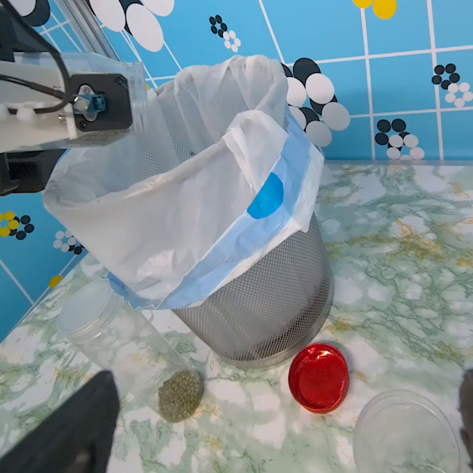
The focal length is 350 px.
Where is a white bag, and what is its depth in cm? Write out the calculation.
Pixel: (180, 201)
Edge pixels: (91, 254), (291, 118)
Size in the image = √((291 − 91)² + (254 − 118)²) = 242 px
True size ≈ 18.7 cm
Distance = focal length × true size ÷ size in the image = 350 × 18.7 ÷ 242 = 27.0 cm
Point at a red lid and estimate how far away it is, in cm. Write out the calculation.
Pixel: (317, 374)
Edge pixels: (292, 364), (347, 391)
Size in the image = √((347 − 292)² + (391 − 364)²) = 61 px
True size ≈ 6.5 cm
Distance = focal length × true size ÷ size in the image = 350 × 6.5 ÷ 61 = 37.3 cm
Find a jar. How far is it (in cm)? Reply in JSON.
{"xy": [103, 326], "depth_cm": 31.5}
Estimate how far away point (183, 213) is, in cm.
25.7
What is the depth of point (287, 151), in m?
0.26
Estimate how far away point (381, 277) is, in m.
0.45
